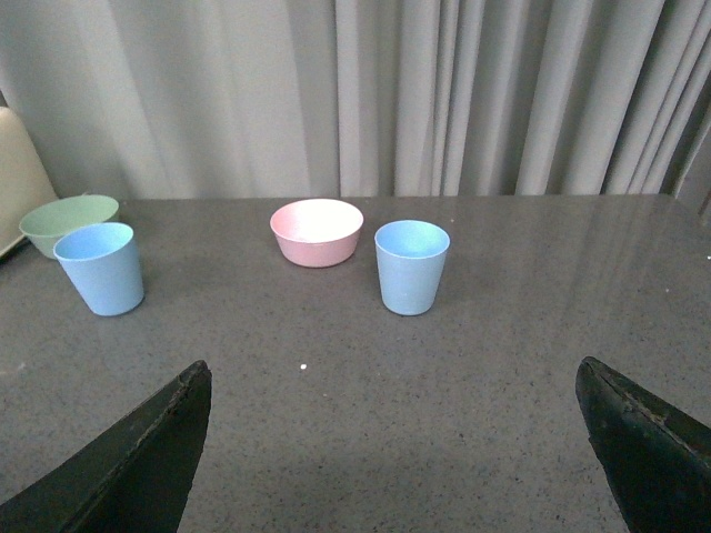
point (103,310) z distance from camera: 47.5 centimetres
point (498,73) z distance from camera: 63.8 centimetres
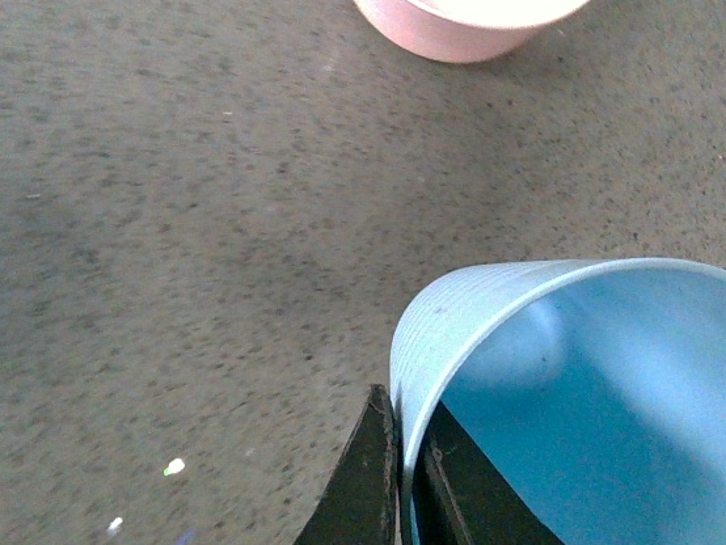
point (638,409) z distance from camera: 13.3 centimetres
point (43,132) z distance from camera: 19.9 centimetres
